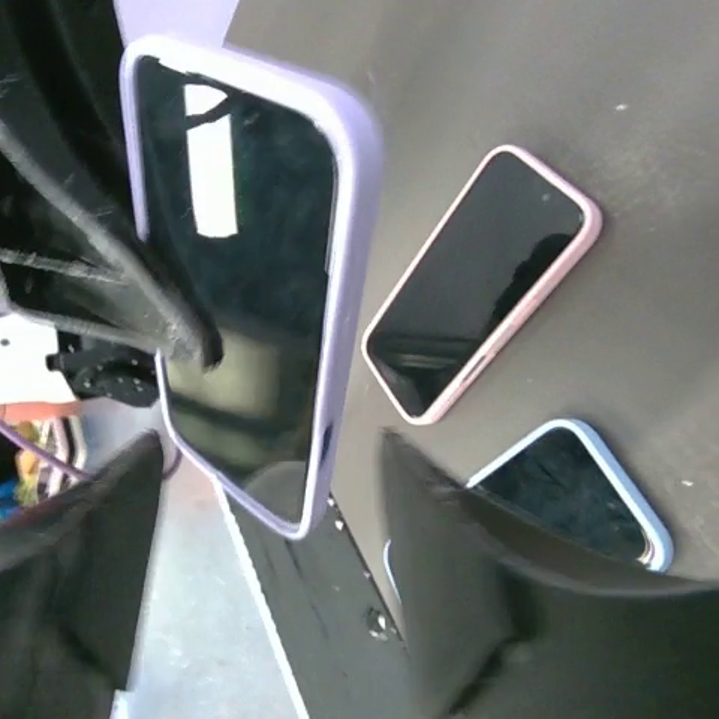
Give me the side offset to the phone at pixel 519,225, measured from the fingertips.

Should be 12.0 cm to the right.

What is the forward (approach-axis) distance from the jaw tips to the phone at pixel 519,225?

Approximately 16.1 cm.

